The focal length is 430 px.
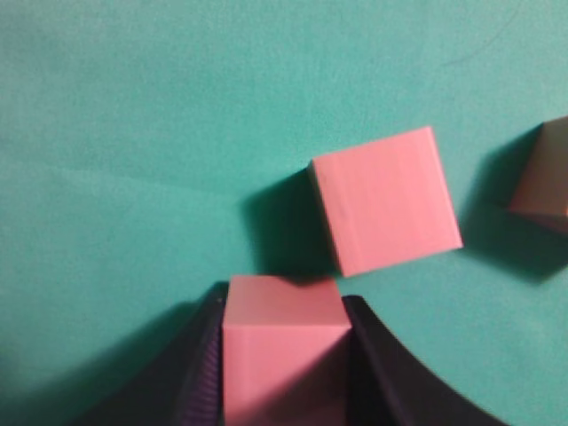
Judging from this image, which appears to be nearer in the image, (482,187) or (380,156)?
(380,156)

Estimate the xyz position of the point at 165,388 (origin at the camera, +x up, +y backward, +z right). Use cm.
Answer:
(-3.6, -8.2, -2.3)

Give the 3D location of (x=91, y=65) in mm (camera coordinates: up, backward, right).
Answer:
(42, -139, -61)

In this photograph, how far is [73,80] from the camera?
0.455ft

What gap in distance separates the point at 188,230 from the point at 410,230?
6.9cm

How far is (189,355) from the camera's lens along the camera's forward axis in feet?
0.30

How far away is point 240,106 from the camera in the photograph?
138mm

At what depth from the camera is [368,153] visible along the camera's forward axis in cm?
10.5

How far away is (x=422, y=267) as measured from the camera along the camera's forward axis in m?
0.14

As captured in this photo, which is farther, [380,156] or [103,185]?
[103,185]

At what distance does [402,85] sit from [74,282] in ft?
0.39

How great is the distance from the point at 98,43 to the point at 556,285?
0.16 meters

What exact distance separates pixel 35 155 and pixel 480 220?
0.463 feet

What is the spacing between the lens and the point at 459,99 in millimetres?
136

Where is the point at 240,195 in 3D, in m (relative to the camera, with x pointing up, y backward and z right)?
(0.000, -0.137, -0.014)

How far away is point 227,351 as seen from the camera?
96mm

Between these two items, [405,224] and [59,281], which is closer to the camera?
[405,224]

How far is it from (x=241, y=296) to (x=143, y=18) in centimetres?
9.2

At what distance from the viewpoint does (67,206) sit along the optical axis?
5.45 inches

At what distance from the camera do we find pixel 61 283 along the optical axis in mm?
138

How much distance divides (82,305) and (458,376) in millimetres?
111
